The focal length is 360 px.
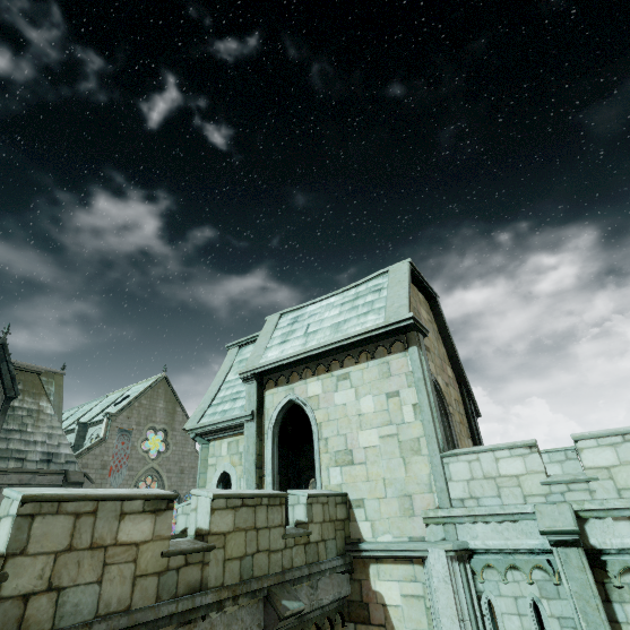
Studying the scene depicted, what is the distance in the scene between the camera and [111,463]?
120ft

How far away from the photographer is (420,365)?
10349 mm

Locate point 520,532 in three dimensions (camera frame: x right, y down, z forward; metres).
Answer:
(4.42, 4.71, 7.75)

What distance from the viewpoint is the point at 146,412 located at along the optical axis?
1637 inches

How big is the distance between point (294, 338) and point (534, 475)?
8159mm

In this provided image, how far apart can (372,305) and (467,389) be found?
6.03 metres

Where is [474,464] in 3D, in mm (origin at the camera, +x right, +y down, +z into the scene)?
(3851, 3653, 8725)

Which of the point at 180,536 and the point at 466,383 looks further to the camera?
the point at 466,383

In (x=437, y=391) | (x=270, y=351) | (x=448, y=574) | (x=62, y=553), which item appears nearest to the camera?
(x=62, y=553)

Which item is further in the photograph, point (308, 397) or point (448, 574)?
point (308, 397)

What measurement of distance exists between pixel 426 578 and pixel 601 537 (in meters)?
3.70

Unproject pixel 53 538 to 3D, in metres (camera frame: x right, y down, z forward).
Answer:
(-3.28, 2.83, 4.48)

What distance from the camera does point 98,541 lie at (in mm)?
4866

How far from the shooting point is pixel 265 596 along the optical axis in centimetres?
678

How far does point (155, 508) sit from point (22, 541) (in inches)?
69.2

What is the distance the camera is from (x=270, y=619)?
6.55 metres

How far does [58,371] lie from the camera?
29198 millimetres

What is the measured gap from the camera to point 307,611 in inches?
299

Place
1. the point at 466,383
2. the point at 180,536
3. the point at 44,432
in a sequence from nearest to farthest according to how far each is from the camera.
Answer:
the point at 180,536 < the point at 466,383 < the point at 44,432

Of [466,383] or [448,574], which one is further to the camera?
[466,383]

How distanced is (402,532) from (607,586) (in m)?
4.05

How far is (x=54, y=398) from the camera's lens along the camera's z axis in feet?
89.8

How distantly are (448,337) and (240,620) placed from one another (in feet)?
38.6
